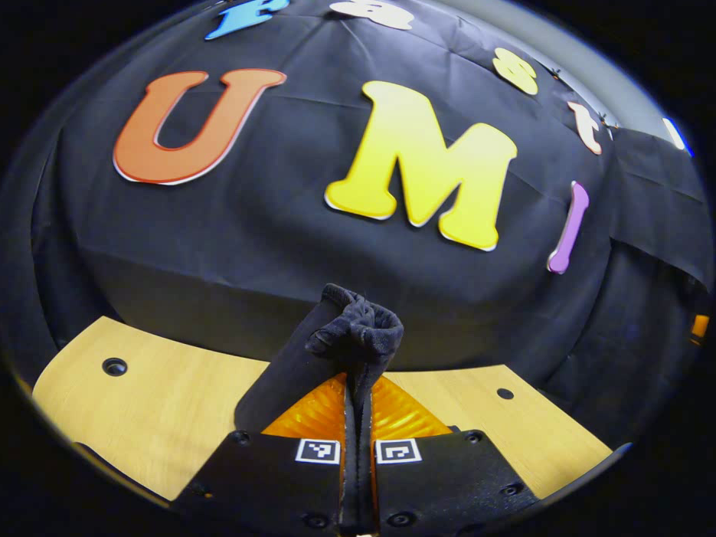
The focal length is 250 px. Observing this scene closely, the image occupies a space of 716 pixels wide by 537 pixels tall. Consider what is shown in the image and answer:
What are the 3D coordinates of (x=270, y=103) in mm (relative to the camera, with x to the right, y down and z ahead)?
(-152, -323, 309)

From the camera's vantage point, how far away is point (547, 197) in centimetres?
42.4

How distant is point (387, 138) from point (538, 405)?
0.775 metres

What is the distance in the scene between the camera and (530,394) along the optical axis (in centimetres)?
45.5

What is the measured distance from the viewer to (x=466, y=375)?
20.57 inches

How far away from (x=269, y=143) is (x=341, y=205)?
171mm

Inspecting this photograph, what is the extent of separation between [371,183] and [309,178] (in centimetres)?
9.8

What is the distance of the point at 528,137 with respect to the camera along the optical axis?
0.410 metres

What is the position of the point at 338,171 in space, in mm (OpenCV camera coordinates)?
(-32, -174, 360)

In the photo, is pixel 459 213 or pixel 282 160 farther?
pixel 459 213

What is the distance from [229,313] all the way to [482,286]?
1.591 ft

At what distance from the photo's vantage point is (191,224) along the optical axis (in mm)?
325

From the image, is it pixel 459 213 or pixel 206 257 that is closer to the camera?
pixel 206 257

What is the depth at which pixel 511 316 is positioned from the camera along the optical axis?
503 mm

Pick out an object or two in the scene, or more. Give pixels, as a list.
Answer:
- wooden table [142,400]
- dark jeans [358,331]

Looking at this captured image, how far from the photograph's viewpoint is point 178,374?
1.027 feet

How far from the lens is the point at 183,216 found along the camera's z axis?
12.54 inches

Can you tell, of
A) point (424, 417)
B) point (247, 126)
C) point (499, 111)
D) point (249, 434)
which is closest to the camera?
point (249, 434)
